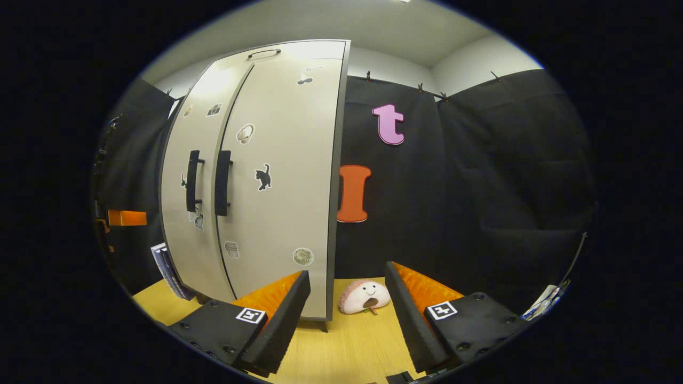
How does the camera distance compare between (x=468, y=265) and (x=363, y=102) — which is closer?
(x=468, y=265)

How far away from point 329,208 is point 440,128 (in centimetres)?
109.4

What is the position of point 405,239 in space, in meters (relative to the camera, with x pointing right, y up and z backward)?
(0.368, -0.286, -0.928)

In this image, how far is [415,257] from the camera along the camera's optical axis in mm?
929

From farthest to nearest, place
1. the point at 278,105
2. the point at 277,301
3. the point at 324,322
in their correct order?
the point at 324,322, the point at 278,105, the point at 277,301

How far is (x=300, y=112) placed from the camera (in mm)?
330

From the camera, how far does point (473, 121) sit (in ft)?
2.488

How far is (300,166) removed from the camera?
33.7cm

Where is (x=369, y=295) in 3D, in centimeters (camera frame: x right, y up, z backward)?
(10.3, -43.1, -54.7)

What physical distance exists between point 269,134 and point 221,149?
12.2cm

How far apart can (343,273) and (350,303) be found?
37.3cm

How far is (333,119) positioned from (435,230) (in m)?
0.945

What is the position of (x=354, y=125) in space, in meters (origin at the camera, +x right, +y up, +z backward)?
(0.066, 0.462, -0.900)

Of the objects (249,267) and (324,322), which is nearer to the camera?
(249,267)

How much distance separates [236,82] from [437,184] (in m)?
1.121

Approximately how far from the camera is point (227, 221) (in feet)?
1.034

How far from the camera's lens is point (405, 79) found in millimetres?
1194

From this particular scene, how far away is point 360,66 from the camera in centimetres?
106.2

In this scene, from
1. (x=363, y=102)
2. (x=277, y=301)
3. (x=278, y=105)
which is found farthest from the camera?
(x=363, y=102)

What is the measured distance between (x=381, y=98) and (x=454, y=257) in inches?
48.35

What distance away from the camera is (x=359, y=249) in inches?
35.84

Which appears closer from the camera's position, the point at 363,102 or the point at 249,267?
the point at 249,267

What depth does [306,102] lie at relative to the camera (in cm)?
33.0
